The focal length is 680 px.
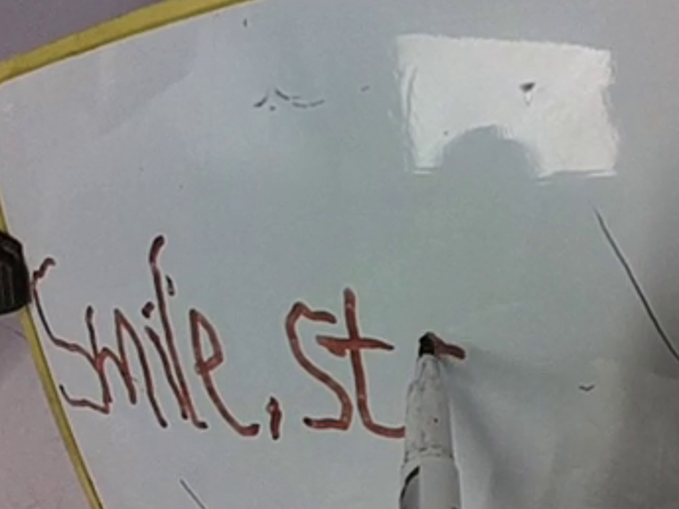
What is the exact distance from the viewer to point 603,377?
0.12m

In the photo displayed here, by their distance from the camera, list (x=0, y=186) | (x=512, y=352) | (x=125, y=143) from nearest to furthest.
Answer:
(x=512, y=352) → (x=125, y=143) → (x=0, y=186)

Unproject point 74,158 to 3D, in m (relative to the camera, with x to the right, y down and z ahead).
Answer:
(-0.071, -0.025, 0.170)

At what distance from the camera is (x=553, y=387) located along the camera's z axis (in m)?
0.13

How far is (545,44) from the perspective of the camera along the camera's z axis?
111mm

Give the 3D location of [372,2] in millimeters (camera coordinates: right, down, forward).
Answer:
(5, -47, 122)

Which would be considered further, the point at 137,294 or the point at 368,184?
the point at 137,294

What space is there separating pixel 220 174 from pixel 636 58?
0.09 meters

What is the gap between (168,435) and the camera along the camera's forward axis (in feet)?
0.61

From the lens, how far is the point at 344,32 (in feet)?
0.41

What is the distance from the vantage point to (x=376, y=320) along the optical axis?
5.69 inches

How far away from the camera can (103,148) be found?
0.540ft

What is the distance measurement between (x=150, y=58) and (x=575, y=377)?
116 millimetres

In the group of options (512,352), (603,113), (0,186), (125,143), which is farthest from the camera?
(0,186)

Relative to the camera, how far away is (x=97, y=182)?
16.9 centimetres

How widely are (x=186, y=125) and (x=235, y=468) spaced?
0.09m

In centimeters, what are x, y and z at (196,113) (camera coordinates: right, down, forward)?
(-3.2, -3.1, 14.8)

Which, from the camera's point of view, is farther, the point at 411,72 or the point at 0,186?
the point at 0,186

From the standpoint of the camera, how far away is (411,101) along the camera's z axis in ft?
0.41

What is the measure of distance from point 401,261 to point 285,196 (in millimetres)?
29

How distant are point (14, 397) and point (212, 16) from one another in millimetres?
329

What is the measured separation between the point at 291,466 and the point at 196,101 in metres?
0.09

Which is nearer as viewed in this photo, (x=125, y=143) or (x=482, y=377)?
(x=482, y=377)
